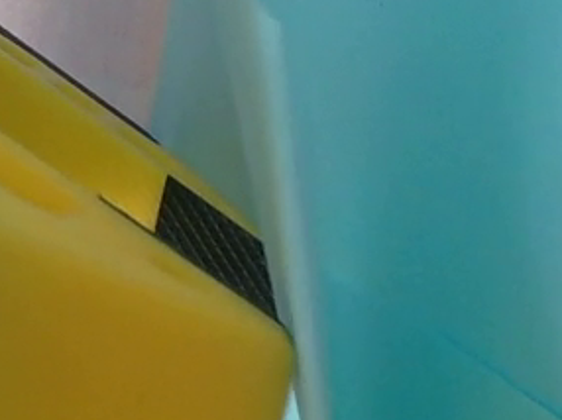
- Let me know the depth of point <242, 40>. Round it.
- Roughly 12 cm.
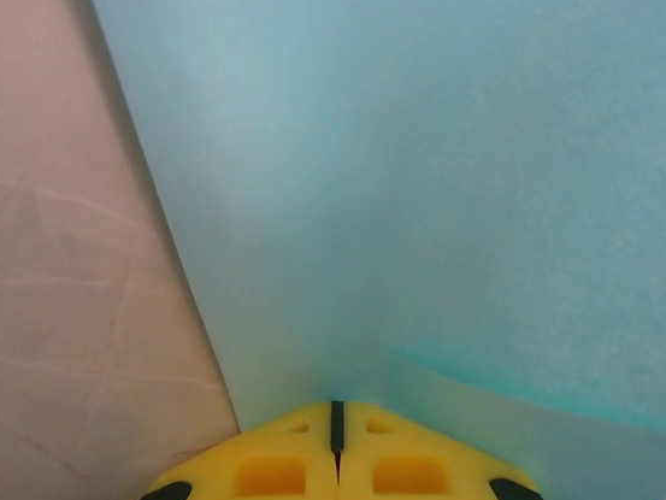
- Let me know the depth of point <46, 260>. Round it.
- Roughly 5 cm.
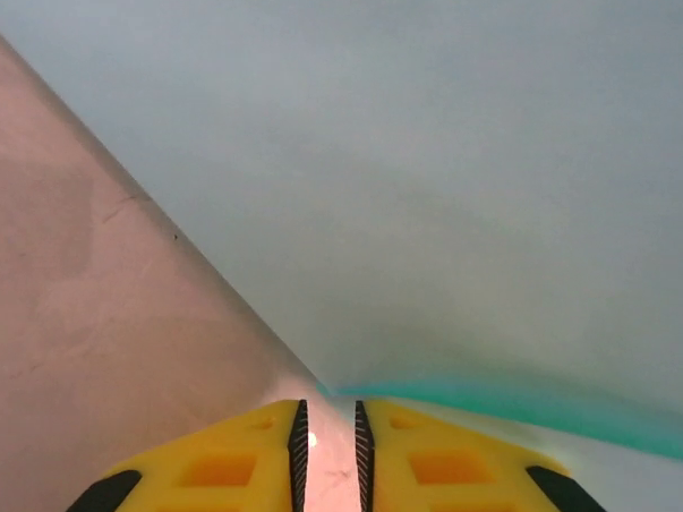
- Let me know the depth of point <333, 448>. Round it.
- Roughly 11 cm.
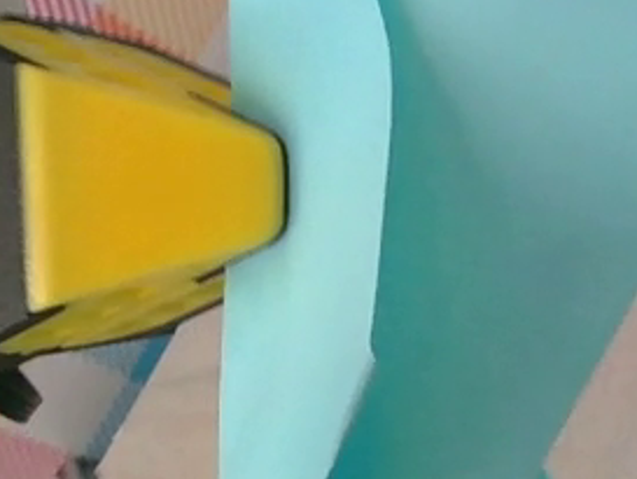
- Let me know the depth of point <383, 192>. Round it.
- Roughly 12 cm.
